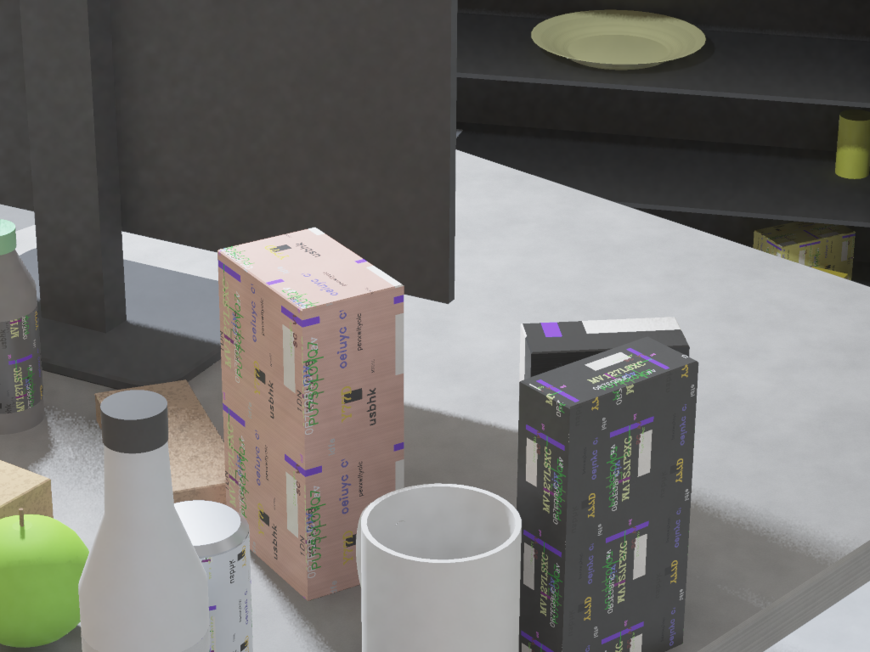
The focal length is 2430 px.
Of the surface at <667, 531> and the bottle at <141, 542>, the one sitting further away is the surface at <667, 531>.
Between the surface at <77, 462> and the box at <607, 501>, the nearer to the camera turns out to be the box at <607, 501>.
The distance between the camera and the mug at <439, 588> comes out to 121 cm.
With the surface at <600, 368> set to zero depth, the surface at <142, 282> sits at 50 cm.
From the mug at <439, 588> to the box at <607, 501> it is 11 cm.
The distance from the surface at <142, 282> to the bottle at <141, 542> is 68 cm.
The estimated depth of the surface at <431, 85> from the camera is 151 cm.
